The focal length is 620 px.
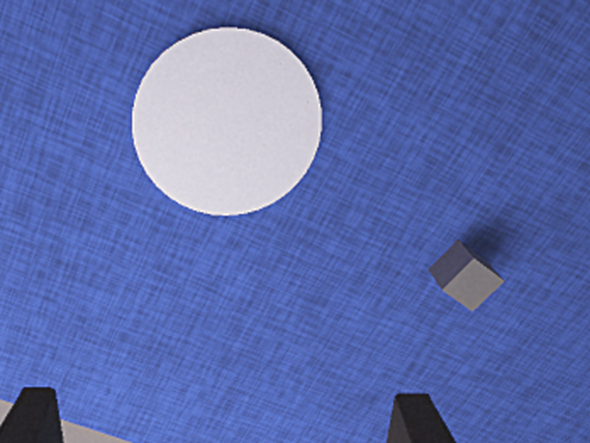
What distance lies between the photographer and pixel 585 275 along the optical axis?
40.1cm

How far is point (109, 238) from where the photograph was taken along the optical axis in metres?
0.35

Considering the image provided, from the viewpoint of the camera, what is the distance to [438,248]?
14.96 inches

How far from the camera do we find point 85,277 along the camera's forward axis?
0.36m

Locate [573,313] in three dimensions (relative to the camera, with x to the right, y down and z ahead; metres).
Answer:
(0.171, 0.058, 0.412)

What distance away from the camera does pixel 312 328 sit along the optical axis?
39.1 centimetres

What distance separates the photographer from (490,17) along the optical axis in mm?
330

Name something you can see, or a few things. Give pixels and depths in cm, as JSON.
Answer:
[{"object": "coaster", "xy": [226, 121], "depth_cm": 32.7}, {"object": "cube", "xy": [465, 275], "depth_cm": 36.1}]

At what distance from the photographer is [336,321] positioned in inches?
15.42

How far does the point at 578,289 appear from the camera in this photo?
0.41 metres
